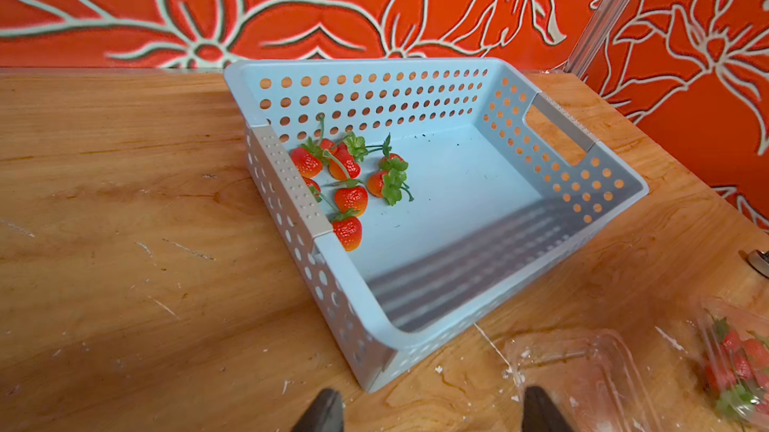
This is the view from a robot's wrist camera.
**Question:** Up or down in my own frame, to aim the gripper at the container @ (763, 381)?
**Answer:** Down.

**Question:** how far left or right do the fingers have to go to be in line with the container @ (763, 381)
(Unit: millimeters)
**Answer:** Right by 267 millimeters.

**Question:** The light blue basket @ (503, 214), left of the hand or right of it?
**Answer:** Right.

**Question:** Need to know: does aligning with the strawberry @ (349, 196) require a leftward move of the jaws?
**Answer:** Yep.

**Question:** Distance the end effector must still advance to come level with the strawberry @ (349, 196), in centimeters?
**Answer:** 19.8 centimeters.

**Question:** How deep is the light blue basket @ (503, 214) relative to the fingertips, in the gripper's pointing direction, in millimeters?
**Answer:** 252 millimeters.

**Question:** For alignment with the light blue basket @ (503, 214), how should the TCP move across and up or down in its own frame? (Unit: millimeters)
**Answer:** Right by 72 millimeters / down by 85 millimeters.

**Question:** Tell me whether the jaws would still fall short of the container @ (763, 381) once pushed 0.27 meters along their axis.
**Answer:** Nope.

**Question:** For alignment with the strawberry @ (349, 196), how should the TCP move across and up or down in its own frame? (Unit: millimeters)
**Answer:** Left by 65 millimeters / down by 39 millimeters.

